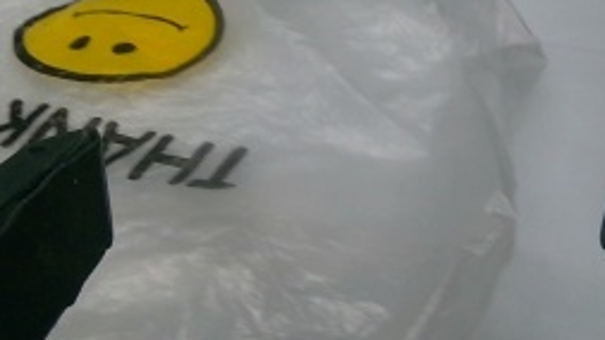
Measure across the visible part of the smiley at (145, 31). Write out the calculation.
Real span ~ 10.8 cm
Opposite edges: (15, 48), (221, 22)
Apparent span = sqrt((221 - 15)**2 + (48 - 22)**2) = 208 px
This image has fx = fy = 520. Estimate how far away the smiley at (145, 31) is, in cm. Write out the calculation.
Distance from the camera = focal length * real span / apparent span = 520 * 10.8 / 208 = 27.0 cm
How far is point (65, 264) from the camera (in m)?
0.074
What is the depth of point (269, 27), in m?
0.268
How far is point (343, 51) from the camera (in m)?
0.251
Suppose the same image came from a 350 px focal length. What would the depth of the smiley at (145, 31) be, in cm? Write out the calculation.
Distance from the camera = focal length * real span / apparent span = 350 * 10.8 / 208 = 18.2 cm
